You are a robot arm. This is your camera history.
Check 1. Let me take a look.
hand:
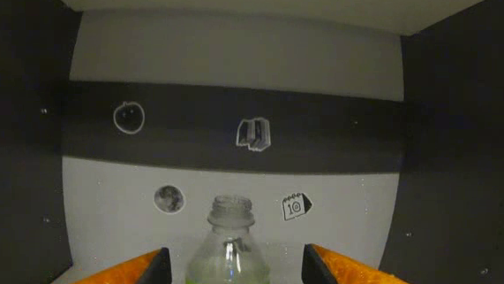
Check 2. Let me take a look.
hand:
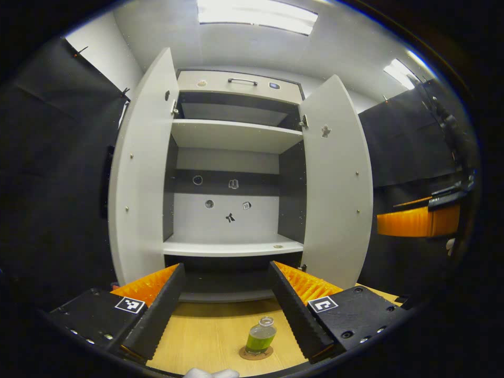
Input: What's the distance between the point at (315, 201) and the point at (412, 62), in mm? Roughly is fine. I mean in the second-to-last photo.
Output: 261
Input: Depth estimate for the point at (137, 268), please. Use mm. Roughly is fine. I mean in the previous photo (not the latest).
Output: 128
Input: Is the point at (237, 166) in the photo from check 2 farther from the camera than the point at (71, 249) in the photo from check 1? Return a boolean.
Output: true
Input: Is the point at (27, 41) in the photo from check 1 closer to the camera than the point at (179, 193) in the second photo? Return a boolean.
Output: true
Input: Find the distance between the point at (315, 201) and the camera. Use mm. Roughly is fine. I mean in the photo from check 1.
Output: 373
